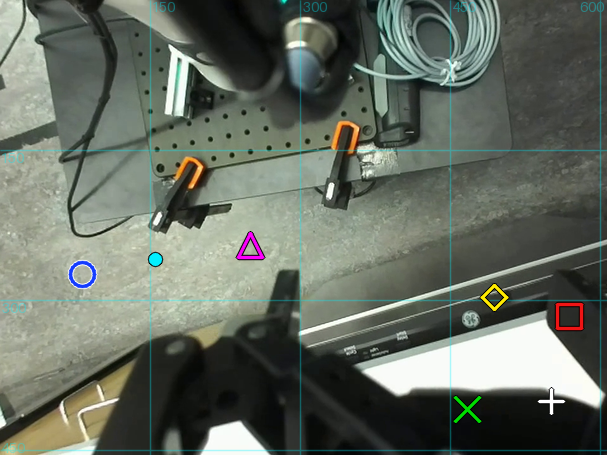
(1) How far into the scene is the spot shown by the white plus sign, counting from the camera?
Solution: Approximately 91 millimetres
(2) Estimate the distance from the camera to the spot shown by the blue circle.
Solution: Approximately 1627 millimetres
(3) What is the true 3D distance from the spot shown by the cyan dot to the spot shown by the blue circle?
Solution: Approximately 278 millimetres
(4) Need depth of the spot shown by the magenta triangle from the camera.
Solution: Approximately 1476 millimetres
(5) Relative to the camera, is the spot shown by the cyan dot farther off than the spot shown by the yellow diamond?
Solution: Yep
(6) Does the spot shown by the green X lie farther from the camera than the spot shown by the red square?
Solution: Nope
